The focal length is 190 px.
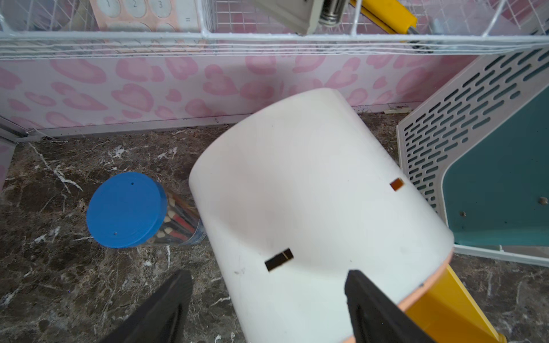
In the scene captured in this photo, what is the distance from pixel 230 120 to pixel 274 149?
31.0cm

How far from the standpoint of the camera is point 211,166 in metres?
0.180

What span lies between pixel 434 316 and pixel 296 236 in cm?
25.3

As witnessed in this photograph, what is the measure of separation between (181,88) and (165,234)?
0.259m

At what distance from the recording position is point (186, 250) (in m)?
0.361

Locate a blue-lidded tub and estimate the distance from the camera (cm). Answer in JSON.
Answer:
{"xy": [126, 209], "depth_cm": 18.3}

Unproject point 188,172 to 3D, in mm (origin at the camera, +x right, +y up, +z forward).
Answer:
(-171, -3, 408)

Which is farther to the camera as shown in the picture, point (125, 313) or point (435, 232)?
point (125, 313)

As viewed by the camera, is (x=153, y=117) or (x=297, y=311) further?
(x=153, y=117)

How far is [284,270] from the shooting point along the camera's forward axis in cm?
13.9

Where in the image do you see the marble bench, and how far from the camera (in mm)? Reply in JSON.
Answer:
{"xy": [59, 282], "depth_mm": 337}

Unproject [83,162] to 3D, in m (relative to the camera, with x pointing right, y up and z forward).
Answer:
(-0.390, 0.017, 0.405)

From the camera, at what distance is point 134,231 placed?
6.99 inches

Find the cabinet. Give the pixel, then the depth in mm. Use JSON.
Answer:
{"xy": [312, 184], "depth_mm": 154}

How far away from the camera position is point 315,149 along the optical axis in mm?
164

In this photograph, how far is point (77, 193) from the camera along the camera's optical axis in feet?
1.263

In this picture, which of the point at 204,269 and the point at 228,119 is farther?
the point at 228,119

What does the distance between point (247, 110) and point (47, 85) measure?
341 millimetres

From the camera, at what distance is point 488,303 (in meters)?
0.356

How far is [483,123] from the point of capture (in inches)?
10.65
